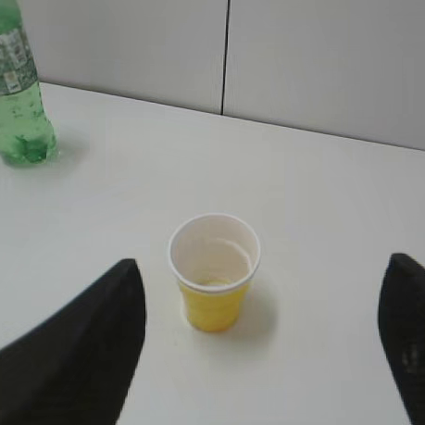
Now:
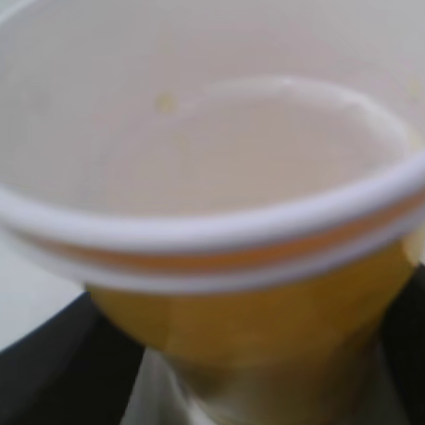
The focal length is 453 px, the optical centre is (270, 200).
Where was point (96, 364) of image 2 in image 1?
on the gripper
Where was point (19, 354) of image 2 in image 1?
on the gripper
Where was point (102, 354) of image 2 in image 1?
on the gripper
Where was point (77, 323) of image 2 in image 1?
on the gripper
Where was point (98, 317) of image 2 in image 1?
on the gripper
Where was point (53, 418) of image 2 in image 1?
on the gripper
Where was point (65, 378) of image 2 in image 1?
on the gripper
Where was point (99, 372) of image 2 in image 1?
on the gripper
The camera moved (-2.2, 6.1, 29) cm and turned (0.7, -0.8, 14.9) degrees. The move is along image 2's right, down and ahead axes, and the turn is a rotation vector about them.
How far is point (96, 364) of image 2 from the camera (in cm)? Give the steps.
In image 1: it moves with the camera, so can't triangulate
Depth by eye ≈ 8.6 cm
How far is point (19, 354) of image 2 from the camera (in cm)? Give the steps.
In image 1: it moves with the camera, so can't triangulate
Depth by eye ≈ 7.5 cm
